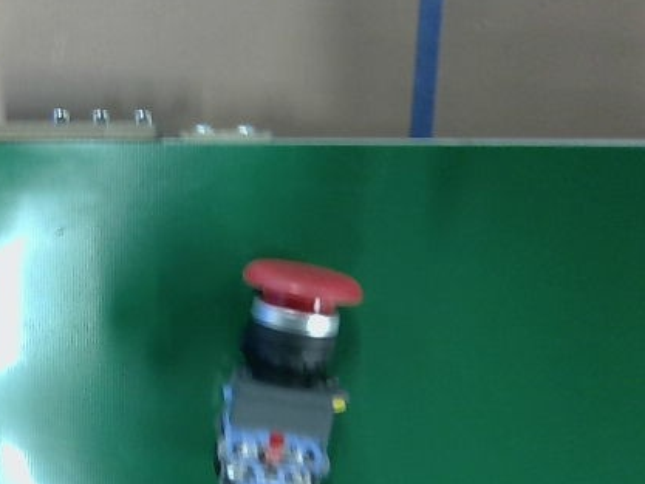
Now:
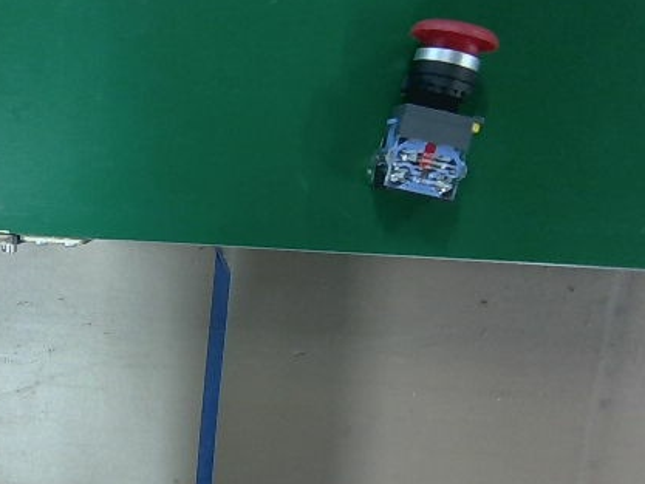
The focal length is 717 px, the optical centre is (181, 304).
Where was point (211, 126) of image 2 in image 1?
[411, 393]
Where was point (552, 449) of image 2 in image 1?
out of view
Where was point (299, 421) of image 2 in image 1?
out of view
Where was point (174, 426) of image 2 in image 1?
out of view
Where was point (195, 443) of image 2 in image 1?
out of view
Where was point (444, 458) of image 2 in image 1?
out of view
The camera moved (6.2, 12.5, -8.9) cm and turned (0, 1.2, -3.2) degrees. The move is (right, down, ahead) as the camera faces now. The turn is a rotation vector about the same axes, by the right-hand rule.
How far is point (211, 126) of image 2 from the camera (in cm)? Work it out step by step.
Same point in image 1: (411, 393)
Lens distortion: small
With the camera's turn undone = (411, 393) rotated by (0, -1.2, 3.2) degrees = (389, 405)
Disparity in y = 405 - 126 = 279 px
Pixels from centre = 405 - 304 = 101 px
Depth = (focal length * move down - pixels from centre * move ahead) / disparity = (717 * 12.5 - 101 * (-8.9)) / 279 = (8962.5 - (-898.9)) / 279 = 9861.4 / 279 = 35.3 cm
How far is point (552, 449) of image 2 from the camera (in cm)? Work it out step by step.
Same point in image 1: out of view, so can't triangulate
Estimated depth: about 45.4 cm
